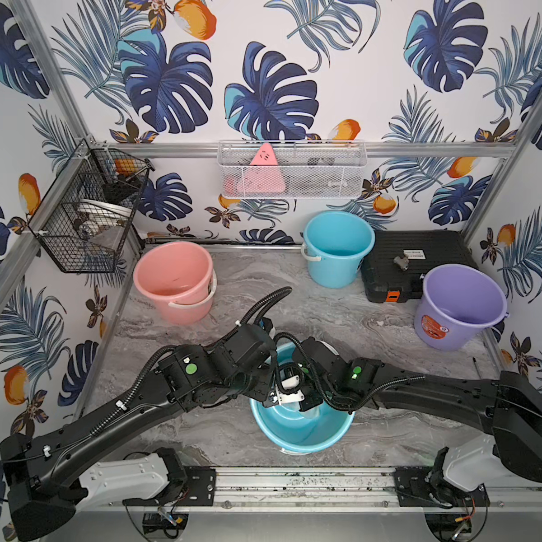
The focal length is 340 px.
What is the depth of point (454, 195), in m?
1.094
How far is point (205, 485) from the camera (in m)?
0.751
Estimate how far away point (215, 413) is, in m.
0.873
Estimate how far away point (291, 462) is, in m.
0.799
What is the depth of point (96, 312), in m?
1.029
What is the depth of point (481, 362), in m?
0.962
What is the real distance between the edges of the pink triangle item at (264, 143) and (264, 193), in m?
0.133
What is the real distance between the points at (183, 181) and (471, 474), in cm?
102.4
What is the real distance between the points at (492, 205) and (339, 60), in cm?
66.7
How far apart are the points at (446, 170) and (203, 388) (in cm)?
96.3
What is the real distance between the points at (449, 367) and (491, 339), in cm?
23.1
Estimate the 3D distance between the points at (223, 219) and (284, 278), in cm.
30.3
